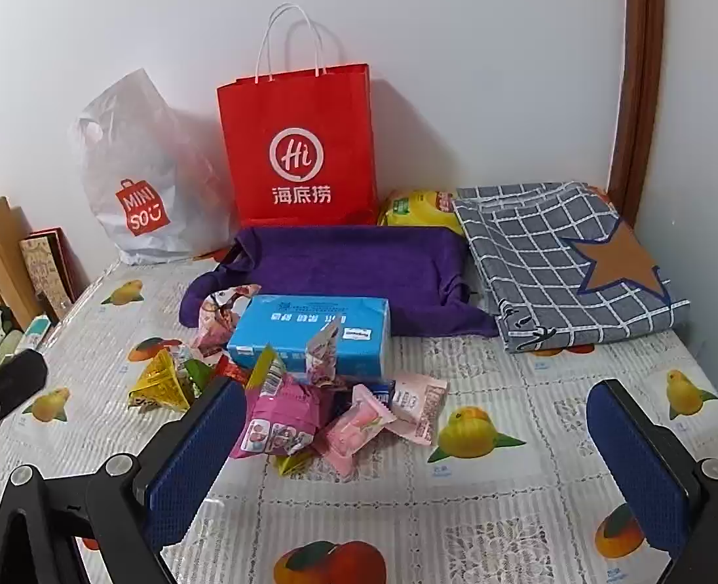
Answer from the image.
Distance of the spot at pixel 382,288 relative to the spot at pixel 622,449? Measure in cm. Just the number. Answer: 46.0
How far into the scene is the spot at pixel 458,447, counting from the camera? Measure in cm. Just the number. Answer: 32.7
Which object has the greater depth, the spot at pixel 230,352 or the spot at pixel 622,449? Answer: spot at pixel 230,352
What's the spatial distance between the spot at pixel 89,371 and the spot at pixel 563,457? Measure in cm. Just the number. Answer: 54.7
